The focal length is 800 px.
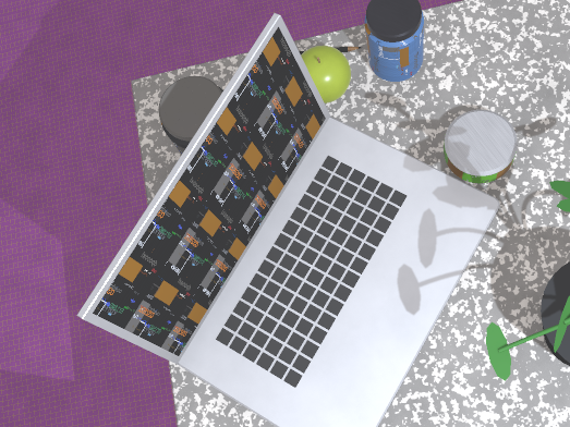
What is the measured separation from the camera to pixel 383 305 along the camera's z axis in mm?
925

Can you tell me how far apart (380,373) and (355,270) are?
122mm

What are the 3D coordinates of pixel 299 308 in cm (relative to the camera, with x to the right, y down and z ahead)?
(1.7, 11.2, 93.8)

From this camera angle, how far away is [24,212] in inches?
80.36

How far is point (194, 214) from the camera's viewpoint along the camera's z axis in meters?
0.834

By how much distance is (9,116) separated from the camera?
2.134 metres

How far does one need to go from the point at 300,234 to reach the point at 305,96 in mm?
166

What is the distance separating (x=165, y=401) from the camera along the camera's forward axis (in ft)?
6.042

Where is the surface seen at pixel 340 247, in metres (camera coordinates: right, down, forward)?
(0.066, 0.041, 0.953)

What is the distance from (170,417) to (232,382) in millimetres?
964

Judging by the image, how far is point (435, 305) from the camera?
3.003ft

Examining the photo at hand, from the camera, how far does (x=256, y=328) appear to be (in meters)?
0.940

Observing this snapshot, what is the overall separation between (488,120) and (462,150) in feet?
0.163

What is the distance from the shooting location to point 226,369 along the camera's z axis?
36.67 inches

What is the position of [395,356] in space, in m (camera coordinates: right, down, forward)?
(0.125, 0.163, 0.905)

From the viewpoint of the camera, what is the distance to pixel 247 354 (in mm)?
932

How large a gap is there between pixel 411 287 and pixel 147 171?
370 mm
